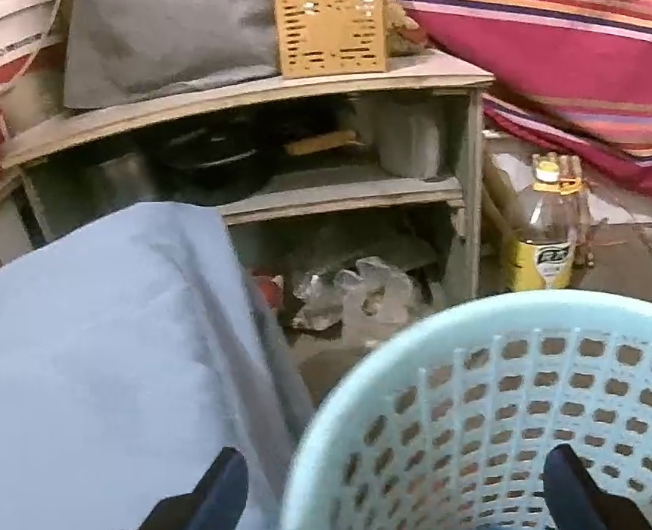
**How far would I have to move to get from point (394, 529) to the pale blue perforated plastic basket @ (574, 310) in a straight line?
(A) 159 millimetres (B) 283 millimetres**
A

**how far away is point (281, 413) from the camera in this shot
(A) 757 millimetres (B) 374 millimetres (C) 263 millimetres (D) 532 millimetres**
C

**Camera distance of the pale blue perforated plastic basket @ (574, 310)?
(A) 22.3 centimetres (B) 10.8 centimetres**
A

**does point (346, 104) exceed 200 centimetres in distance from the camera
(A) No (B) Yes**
A

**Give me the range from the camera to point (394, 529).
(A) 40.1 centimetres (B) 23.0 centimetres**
B

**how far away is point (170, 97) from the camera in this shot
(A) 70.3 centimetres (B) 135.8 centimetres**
A

